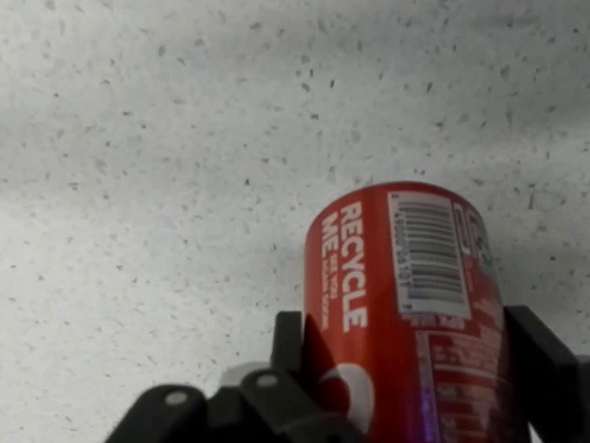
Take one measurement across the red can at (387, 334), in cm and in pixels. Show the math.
Real size ≈ 5.2 cm
Edges: (307, 350), (503, 313)
Size in pixels = √((503 − 307)² + (350 − 313)²) = 199 px
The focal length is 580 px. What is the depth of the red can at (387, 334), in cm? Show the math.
Distance = focal length × real size ÷ size in pixels = 580 × 5.2 ÷ 199 = 15.2 cm
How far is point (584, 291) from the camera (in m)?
0.223
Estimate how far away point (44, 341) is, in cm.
26.5
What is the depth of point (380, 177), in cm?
20.0
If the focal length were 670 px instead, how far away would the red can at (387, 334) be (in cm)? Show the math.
Distance = focal length × real size ÷ size in pixels = 670 × 5.2 ÷ 199 = 17.5 cm
